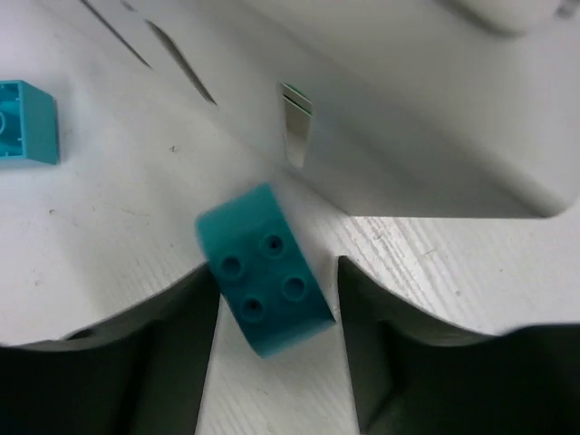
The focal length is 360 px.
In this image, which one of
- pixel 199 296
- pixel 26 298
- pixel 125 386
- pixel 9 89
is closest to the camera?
pixel 125 386

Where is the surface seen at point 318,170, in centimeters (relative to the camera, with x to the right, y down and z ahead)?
(0.8, -1.4, 10.4)

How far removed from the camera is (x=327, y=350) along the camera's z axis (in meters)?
0.16

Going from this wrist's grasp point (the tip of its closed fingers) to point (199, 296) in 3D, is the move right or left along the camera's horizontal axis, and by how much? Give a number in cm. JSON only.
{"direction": "left", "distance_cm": 2.5}

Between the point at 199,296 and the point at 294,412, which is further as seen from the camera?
the point at 294,412

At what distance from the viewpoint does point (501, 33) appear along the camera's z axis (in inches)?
1.35

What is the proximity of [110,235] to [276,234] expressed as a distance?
0.09 m

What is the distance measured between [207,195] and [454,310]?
0.410 ft

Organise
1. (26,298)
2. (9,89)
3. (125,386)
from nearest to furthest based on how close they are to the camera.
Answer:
(125,386), (9,89), (26,298)

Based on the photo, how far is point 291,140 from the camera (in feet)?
0.29

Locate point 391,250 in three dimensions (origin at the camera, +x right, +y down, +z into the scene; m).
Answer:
(0.046, 0.014, 0.164)

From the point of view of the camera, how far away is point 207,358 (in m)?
0.13

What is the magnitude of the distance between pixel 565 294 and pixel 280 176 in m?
0.14

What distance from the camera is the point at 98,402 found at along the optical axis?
5.8 centimetres

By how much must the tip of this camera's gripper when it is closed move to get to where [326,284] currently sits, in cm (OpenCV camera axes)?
(2.1, 1.0, 1.5)

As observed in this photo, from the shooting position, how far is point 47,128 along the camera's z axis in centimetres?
15.5

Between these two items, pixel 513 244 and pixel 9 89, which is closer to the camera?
pixel 9 89

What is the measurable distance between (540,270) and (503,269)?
0.058 feet

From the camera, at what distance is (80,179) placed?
163 millimetres

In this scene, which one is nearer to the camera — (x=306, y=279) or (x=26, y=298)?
(x=306, y=279)

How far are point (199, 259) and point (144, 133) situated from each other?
0.06 m

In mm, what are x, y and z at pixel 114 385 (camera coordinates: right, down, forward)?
(-31, 29, 61)

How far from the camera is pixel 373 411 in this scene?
0.09 meters

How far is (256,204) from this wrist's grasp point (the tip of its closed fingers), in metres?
0.03

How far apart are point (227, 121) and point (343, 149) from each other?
77 millimetres

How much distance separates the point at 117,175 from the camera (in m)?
0.16

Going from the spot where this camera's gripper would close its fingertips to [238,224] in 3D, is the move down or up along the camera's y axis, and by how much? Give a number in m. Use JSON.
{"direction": "up", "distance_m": 0.018}
